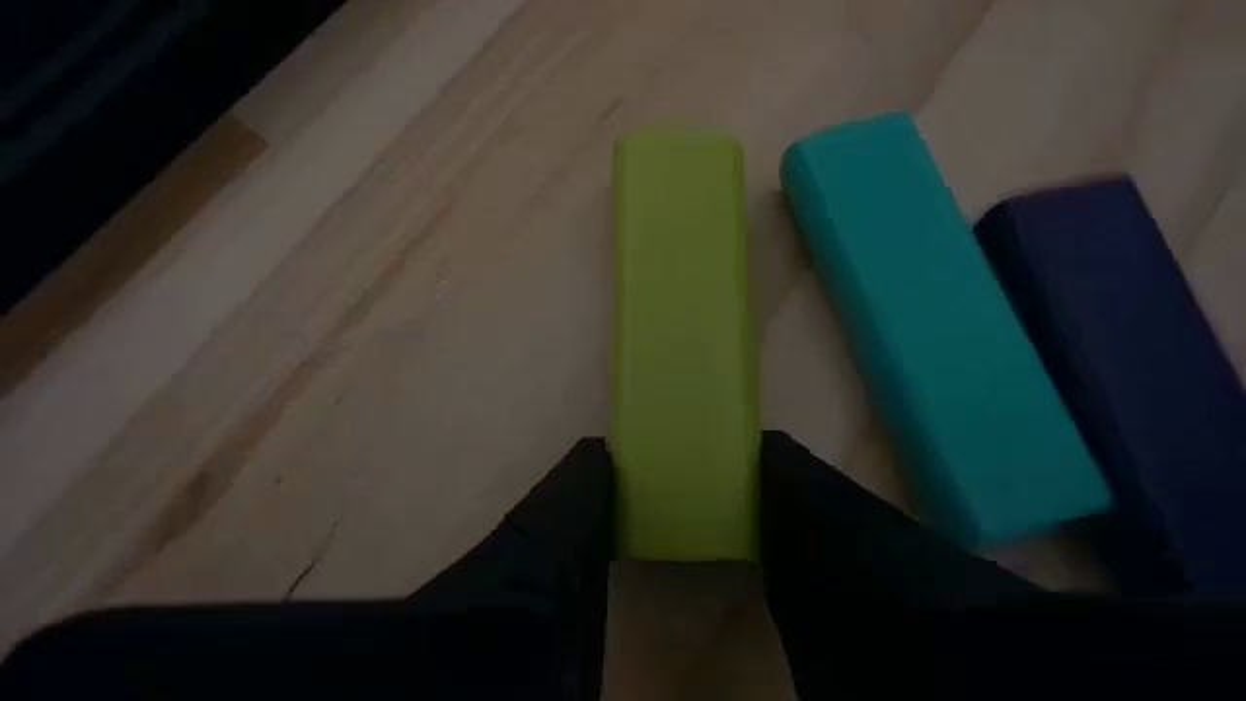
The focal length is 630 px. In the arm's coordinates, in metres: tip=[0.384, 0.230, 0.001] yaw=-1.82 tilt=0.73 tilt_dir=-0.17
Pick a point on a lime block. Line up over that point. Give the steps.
Lime block: at (680, 341)
Where the gripper would land: (685, 466)
Gap right in the picture ≈ 0.000 m
Gap up in the picture ≈ 0.016 m
Picture right, in the arm's axes = (cos(yaw), sin(yaw)) = (cos(-1.82), sin(-1.82)) = (-0.247, -0.969)
Picture up, in the arm's axes = (-sin(yaw), cos(yaw)) = (0.969, -0.247)
Move = gap right × picture right + gap up × picture up = 0.000 × (-0.247, -0.969) + 0.016 × (0.969, -0.247) = (0.016, -0.004) m
New position = tip + move = (0.384, 0.230) + (0.016, -0.004) = (0.400, 0.226) m
Length of the move = √(0.016² + (-0.004)²) = 0.016 m
Lined up before moving (within 0.02 m)? 0.016 < 0.02, so yes
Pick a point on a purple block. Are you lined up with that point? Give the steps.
Purple block: at (1100, 333)
Where the gripper would land: (685, 466)
Gap right in the picture ≈ 0.063 m
Gap up in the picture ≈ 0.014 m
Picture right, in the arm's axes = (cos(yaw), sin(yaw)) = (cos(-1.82), sin(-1.82)) = (-0.247, -0.969)
Picture up, in the arm's axes = (-sin(yaw), cos(yaw)) = (0.969, -0.247)
Move = gap right × picture right + gap up × picture up = 0.063 × (-0.247, -0.969) + 0.014 × (0.969, -0.247) = (-0.002, -0.065) m
New position = tip + move = (0.384, 0.230) + (-0.002, -0.065) = (0.382, 0.165) m
Length of the move = √((-0.002)² + (-0.065)²) = 0.065 m
Lined up (within 0.02 m)? 0.065 ≥ 0.02, so no
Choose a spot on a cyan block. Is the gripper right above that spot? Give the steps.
Cyan block: at (935, 351)
Where the gripper would land: (685, 466)
Gap right in the picture ≈ 0.038 m
Gap up in the picture ≈ 0.012 m
Picture right, in the arm's axes = (cos(yaw), sin(yaw)) = (cos(-1.82), sin(-1.82)) = (-0.247, -0.969)
Picture up, in the arm's axes = (-sin(yaw), cos(yaw)) = (0.969, -0.247)
Move = gap right × picture right + gap up × picture up = 0.038 × (-0.247, -0.969) + 0.012 × (0.969, -0.247) = (0.002, -0.040) m
New position = tip + move = (0.384, 0.230) + (0.002, -0.040) = (0.386, 0.190) m
Length of the move = √(0.002² + (-0.040)²) = 0.040 m
Lined up (within 0.02 m)? 0.040 ≥ 0.02, so no
